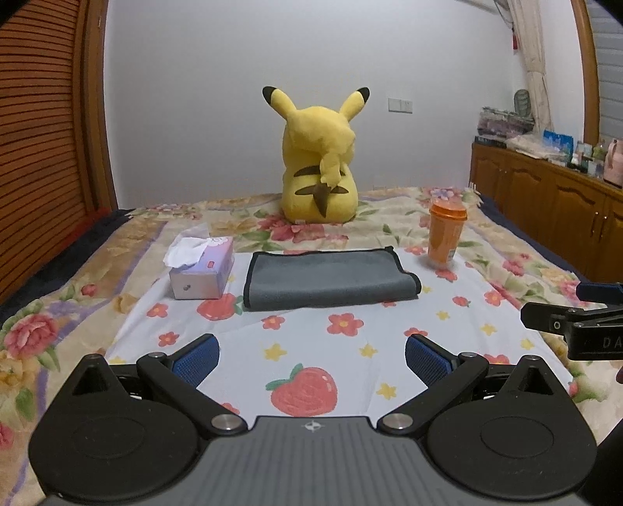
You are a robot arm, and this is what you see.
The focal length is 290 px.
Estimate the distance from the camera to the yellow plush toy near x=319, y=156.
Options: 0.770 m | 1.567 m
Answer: 0.770 m
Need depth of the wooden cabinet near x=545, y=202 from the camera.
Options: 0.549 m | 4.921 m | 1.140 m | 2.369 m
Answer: 1.140 m
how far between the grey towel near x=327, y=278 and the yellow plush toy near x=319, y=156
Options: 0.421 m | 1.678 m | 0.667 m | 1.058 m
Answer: 0.421 m
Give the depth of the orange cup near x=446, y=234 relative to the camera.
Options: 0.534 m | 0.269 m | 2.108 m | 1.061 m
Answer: 0.534 m
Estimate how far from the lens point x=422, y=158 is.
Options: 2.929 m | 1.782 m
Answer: 1.782 m
